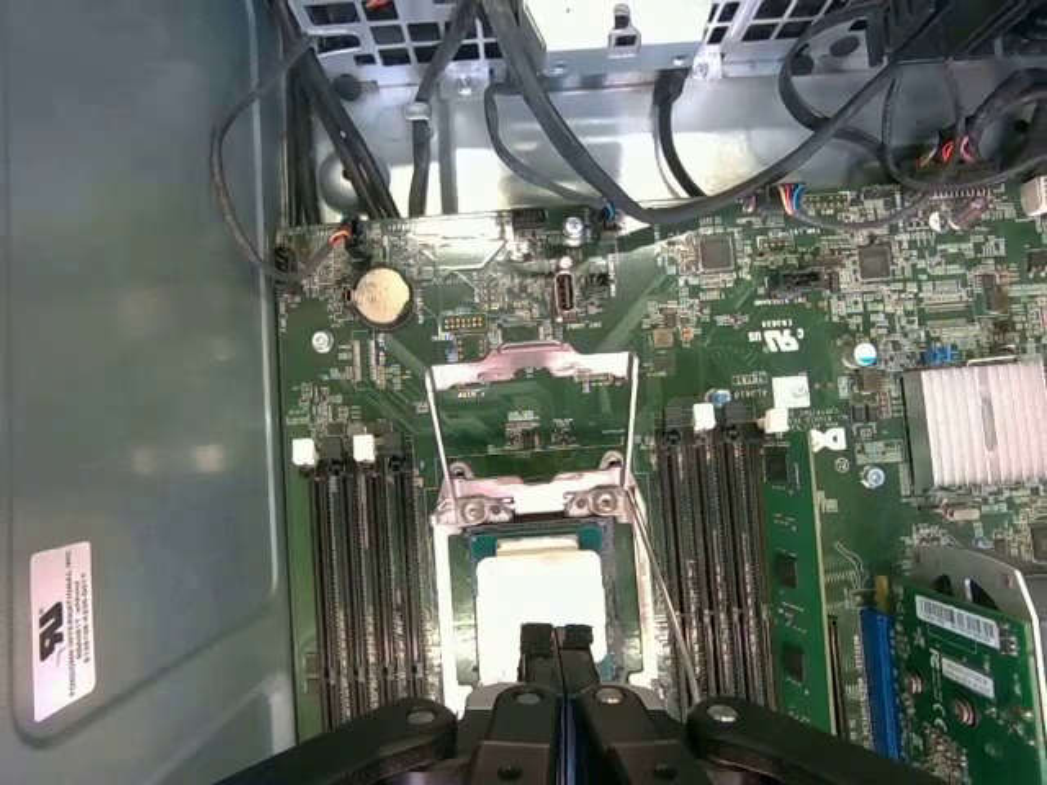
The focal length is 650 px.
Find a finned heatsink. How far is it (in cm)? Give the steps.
Location: (980, 422)
Edge pixels: (982, 366), (992, 485)
Span in pixels = sqrt((992 - 982)**2 + (485 - 366)**2) = 119 px
True span ~ 4.1 cm
Depth = focal length * true span / span in pixels = 650 * 4.1 / 119 = 22.4 cm
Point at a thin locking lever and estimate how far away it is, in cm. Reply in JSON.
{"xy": [676, 628], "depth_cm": 22.5}
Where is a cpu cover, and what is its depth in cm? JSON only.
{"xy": [532, 368], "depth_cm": 23.5}
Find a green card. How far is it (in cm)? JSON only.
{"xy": [957, 656], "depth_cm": 18.3}
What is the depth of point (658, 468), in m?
0.23
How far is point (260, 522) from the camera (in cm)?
21.7
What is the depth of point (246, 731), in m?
0.20
